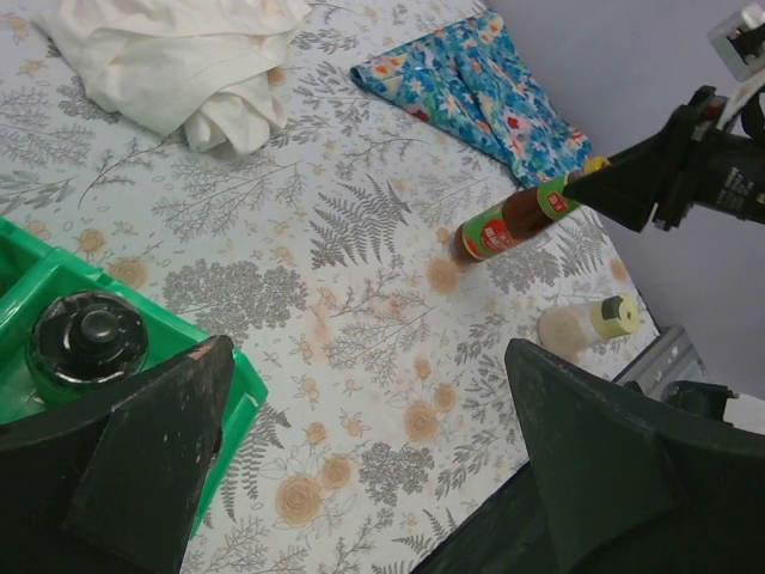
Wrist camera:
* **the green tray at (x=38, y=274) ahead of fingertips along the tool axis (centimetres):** 10.6
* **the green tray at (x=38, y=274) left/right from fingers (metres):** left 0.203
